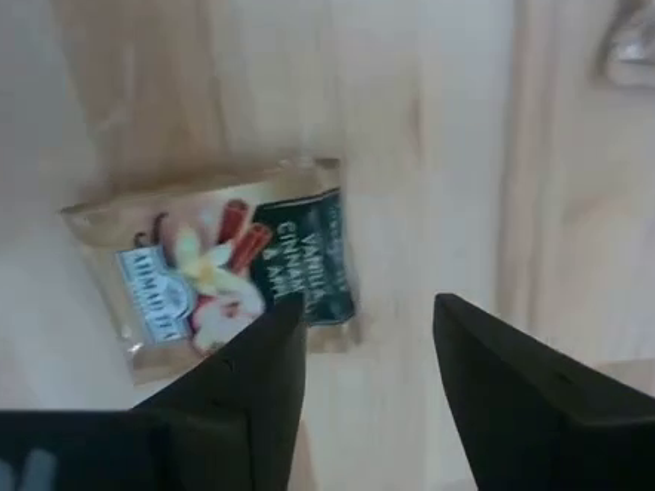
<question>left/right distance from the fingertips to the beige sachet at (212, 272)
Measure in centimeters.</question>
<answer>Should be 4.2 centimetres left.</answer>
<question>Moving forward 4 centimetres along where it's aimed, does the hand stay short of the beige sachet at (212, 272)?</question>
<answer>no</answer>
